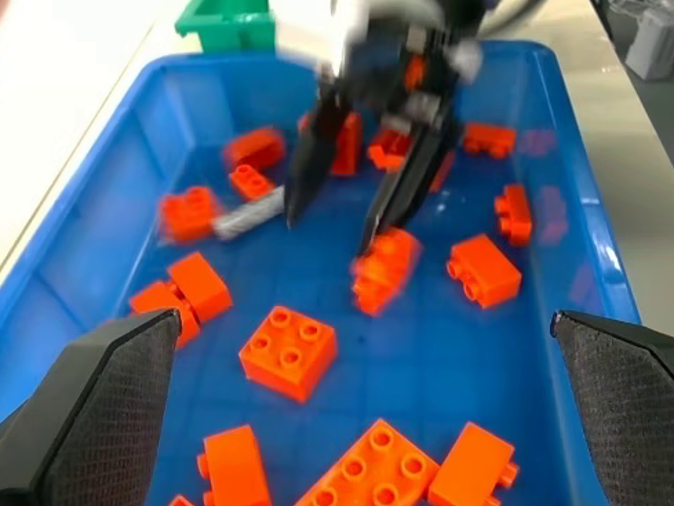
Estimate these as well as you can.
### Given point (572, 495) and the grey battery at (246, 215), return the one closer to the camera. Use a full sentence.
Out of point (572, 495) and the grey battery at (246, 215), closest to the camera is point (572, 495).

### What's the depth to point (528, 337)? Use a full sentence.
Point (528, 337) appears at a camera distance of 23.1 cm.

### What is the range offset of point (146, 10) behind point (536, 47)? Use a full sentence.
The depth offset of point (146, 10) relative to point (536, 47) is 22.6 cm.

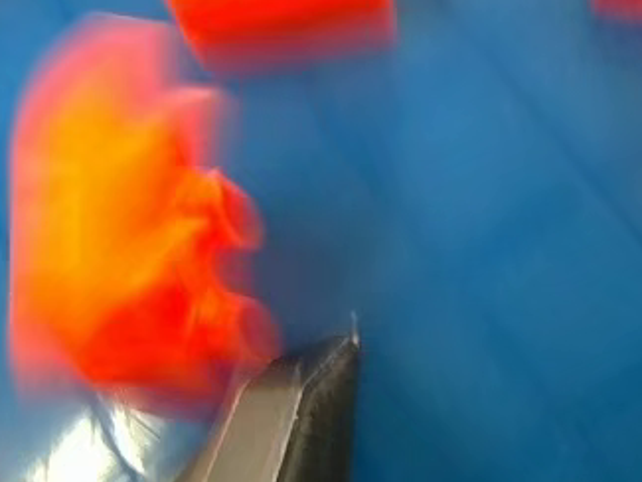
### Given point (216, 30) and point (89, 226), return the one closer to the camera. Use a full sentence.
Out of point (216, 30) and point (89, 226), closest to the camera is point (89, 226).

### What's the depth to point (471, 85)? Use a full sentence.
Point (471, 85) appears at a camera distance of 11.7 cm.

